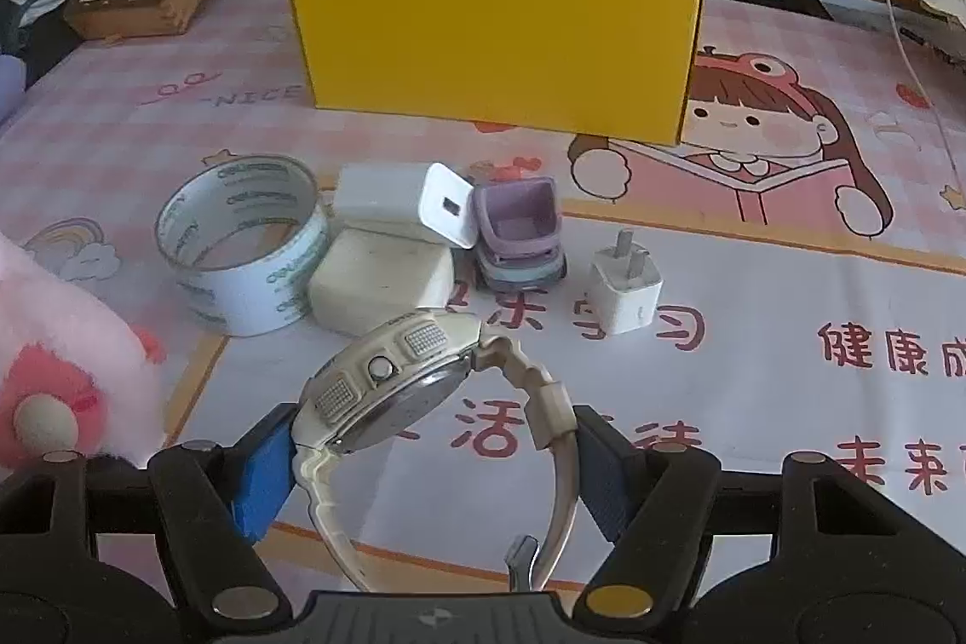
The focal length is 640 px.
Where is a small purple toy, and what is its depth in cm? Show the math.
Position in the image: (521, 231)
Opposite edges: (512, 181), (523, 290)
Apparent size = √((523 − 512)² + (290 − 181)²) = 110 px
True size ≈ 4.8 cm
Depth = focal length × true size ÷ apparent size = 640 × 4.8 ÷ 110 = 27.9 cm
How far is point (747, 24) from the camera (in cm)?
48.1
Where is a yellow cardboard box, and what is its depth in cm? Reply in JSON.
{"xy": [496, 32], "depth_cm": 34.0}
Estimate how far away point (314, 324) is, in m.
0.289
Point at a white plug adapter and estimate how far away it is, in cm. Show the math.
Position in the image: (627, 279)
Opposite edges: (605, 247), (642, 328)
Apparent size = √((642 − 605)² + (328 − 247)²) = 89 px
True size ≈ 3.9 cm
Depth = focal length × true size ÷ apparent size = 640 × 3.9 ÷ 89 = 28.0 cm
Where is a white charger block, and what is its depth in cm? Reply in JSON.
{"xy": [405, 203], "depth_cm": 25.1}
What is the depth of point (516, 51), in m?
0.345
